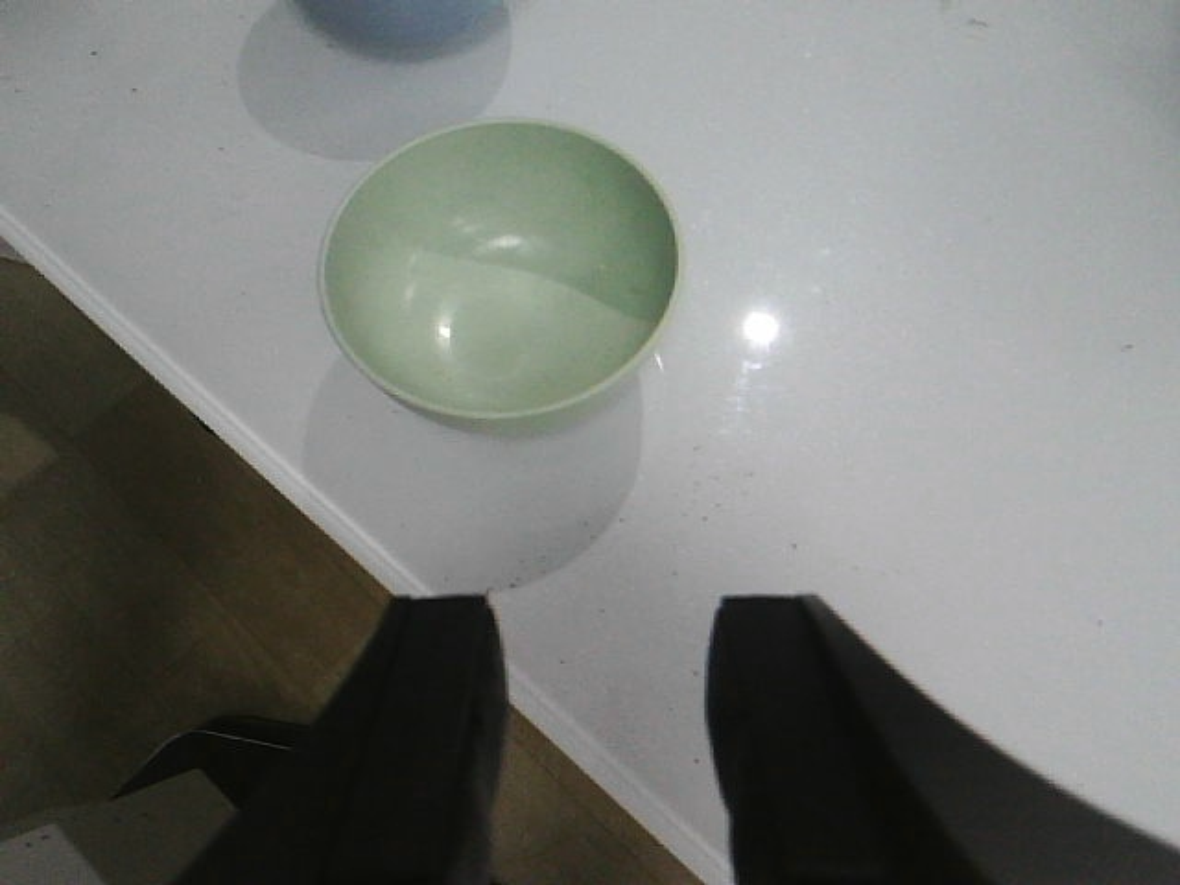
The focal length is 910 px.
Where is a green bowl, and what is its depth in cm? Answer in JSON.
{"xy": [498, 266], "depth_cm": 38.0}
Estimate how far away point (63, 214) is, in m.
0.42
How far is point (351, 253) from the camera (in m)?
0.34
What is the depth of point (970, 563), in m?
0.34
